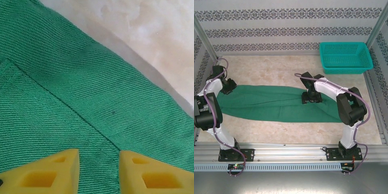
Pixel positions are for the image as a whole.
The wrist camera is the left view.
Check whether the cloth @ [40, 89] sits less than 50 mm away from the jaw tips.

No.

